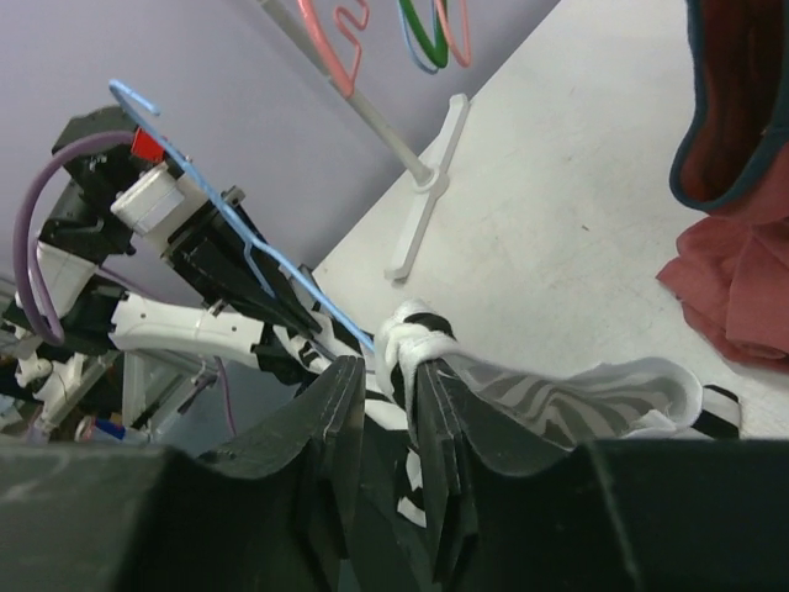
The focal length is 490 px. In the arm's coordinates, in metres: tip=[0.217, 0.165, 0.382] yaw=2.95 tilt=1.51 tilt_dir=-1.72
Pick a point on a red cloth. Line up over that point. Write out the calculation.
Red cloth: at (727, 276)
Going straight down, the gripper lands at: (662, 533)
Error right in the picture ≈ 0.119 m
Error up in the picture ≈ 0.185 m
Picture right, in the arm's axes = (cos(yaw), sin(yaw)) = (cos(2.95), sin(2.95)) = (-0.982, 0.190)
Picture up, in the arm's axes = (-sin(yaw), cos(yaw)) = (-0.190, -0.982)
Move = error right · picture right + error up · picture up = 0.119 · (-0.982, 0.190) + 0.185 · (-0.190, -0.982) = (-0.152, -0.159) m
New position = tip + move = (0.217, 0.165) + (-0.152, -0.159) = (0.065, 0.006) m
Length of the move = √((-0.152)² + (-0.159)²) = 0.220 m
Already lined up (within 0.02 m)? 0.220 ≥ 0.02, so no
